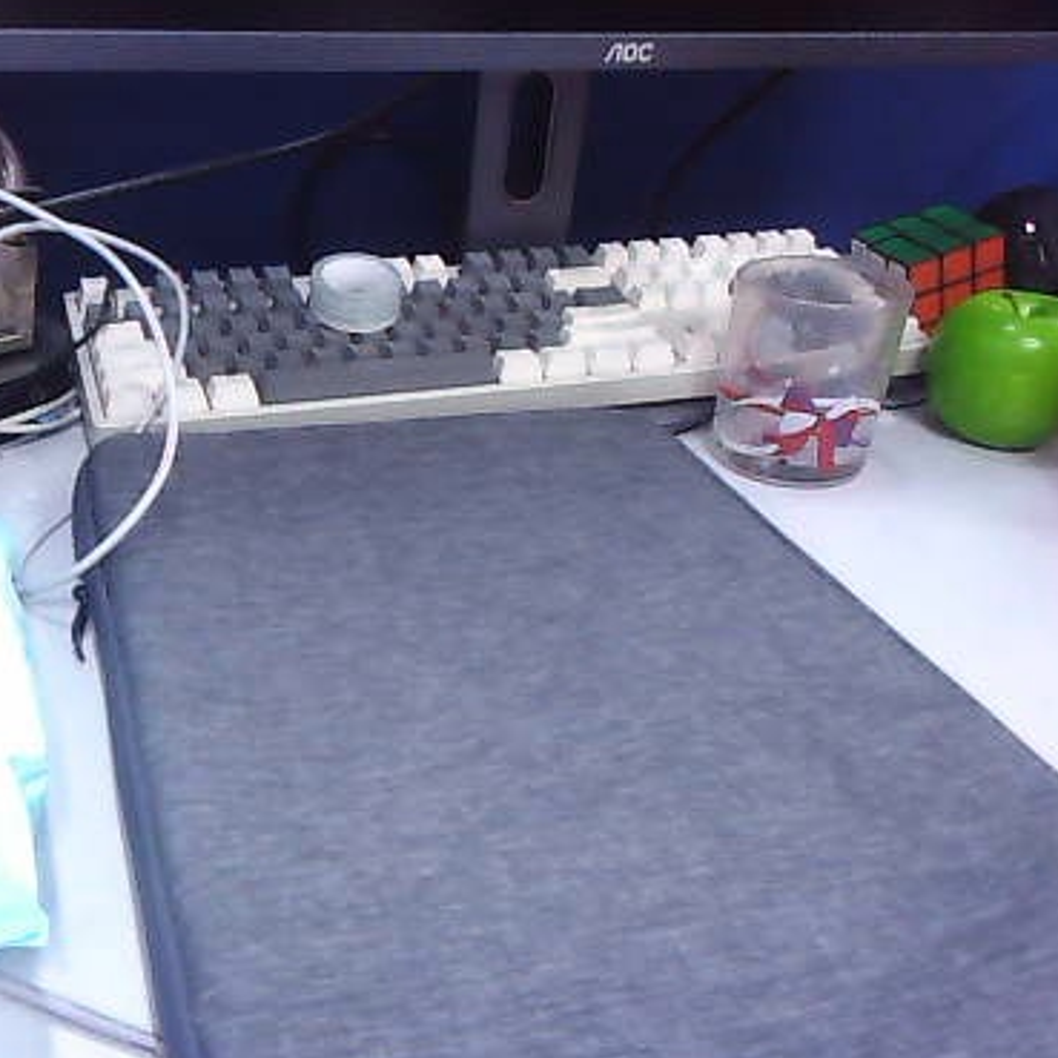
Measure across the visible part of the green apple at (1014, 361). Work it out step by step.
Actual span ~ 7.8 cm
Edge pixels: (1014, 291), (1014, 448)
Apparent span = 448 - 291 = 157 px
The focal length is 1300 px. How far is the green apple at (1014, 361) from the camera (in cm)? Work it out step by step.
Depth = focal length * actual span / apparent span = 1300 * 7.8 / 157 = 64.6 cm
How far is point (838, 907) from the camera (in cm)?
34.0
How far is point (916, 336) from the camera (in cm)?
69.1
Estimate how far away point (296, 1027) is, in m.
0.296
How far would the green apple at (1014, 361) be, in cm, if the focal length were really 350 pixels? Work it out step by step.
Depth = focal length * actual span / apparent span = 350 * 7.8 / 157 = 17.4 cm
